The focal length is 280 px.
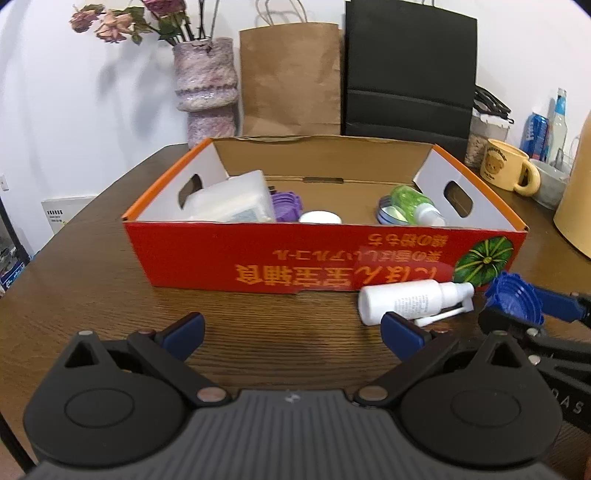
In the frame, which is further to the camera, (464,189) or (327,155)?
(327,155)

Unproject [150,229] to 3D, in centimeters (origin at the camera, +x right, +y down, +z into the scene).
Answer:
(-10.4, -1.2, 18.2)

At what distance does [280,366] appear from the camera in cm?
16.8

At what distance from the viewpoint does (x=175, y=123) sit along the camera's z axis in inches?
24.11

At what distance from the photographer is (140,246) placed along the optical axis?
0.635ft

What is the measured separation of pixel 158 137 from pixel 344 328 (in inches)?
27.41

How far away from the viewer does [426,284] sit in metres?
0.186

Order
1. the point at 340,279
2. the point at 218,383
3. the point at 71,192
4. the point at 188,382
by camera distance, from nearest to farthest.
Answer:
the point at 188,382 < the point at 218,383 < the point at 340,279 < the point at 71,192

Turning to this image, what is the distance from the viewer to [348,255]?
18.8 centimetres

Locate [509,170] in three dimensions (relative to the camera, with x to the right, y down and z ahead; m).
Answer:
(0.406, -0.143, 0.385)

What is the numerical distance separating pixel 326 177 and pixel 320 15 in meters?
0.388

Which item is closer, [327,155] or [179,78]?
[327,155]

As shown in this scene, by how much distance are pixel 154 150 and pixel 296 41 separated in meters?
0.475

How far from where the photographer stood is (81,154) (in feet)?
2.222

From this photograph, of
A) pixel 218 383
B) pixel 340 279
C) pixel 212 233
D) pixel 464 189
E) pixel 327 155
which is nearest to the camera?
pixel 218 383

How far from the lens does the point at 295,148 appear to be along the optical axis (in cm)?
37.0

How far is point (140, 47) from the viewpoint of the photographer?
48.5 cm

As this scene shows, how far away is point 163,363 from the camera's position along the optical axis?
0.070 m

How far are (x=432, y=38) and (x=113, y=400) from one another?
0.590m

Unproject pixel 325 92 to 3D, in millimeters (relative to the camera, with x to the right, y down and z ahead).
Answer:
(63, -300, 476)

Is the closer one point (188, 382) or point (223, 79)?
point (188, 382)

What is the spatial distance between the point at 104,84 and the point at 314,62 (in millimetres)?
594

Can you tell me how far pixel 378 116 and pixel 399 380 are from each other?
0.495m
